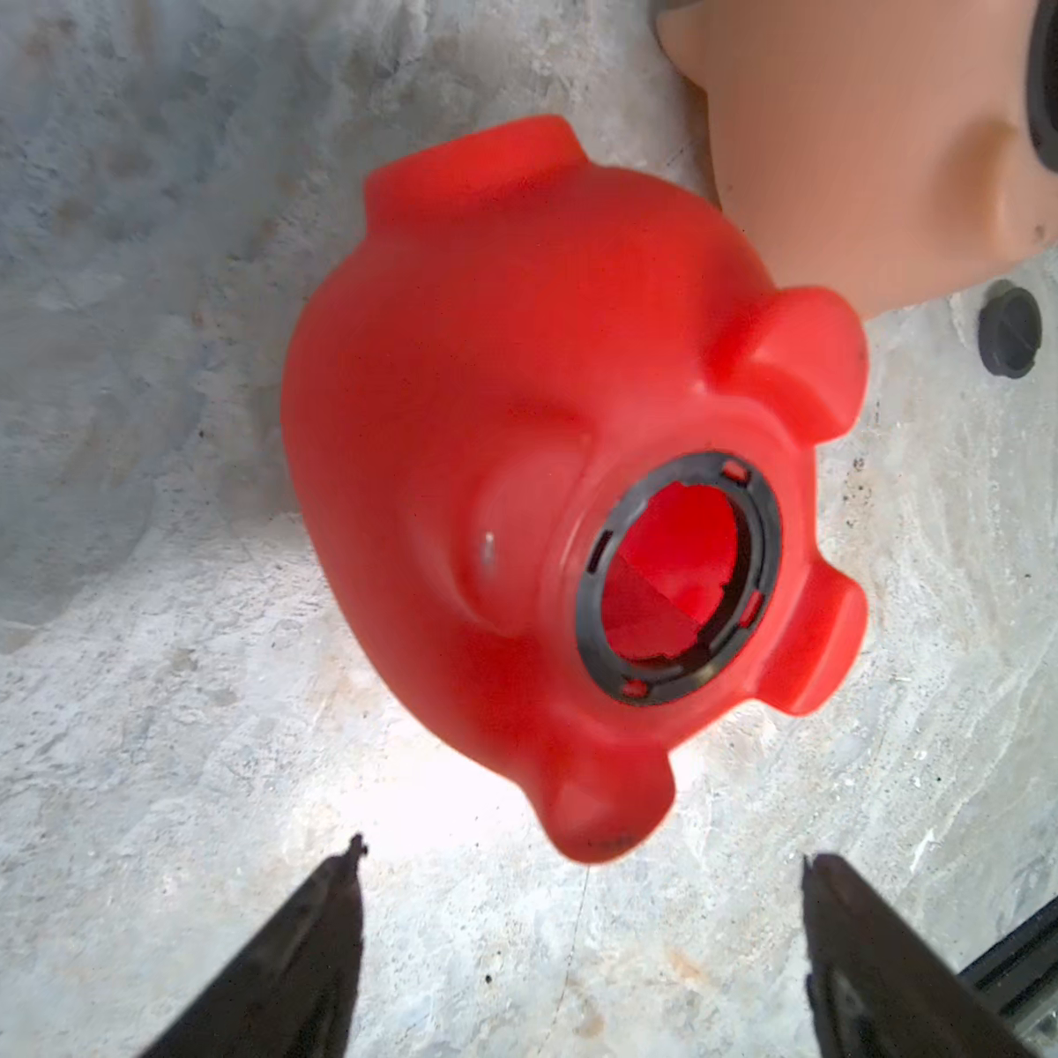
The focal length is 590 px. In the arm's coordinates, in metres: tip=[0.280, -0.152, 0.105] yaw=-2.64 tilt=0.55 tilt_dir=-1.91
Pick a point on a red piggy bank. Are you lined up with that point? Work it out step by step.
Red piggy bank: pixel (551, 476)
Where the gripper would land: (553, 837)
Gap right in the image ≈ -0.005 m
Gap up in the image ≈ 0.060 m
Image right, in the arm's axes = (cos(yaw), sin(yaw)) = (cos(-2.64), sin(-2.64)) = (-0.877, -0.481)
Image up, in the arm's axes = (-sin(yaw), cos(yaw)) = (0.481, -0.877)
Move = gap right · image right + gap up · image up = -0.005 · (-0.877, -0.481) + 0.060 · (0.481, -0.877) = (0.033, -0.050) m
New position = tip + move = (0.280, -0.152) + (0.033, -0.050) = (0.313, -0.202) m
Distance to move = √(0.033² + (-0.050)²) = 0.060 m
Lined up (within 0.02 m)? 0.060 ≥ 0.02, so no
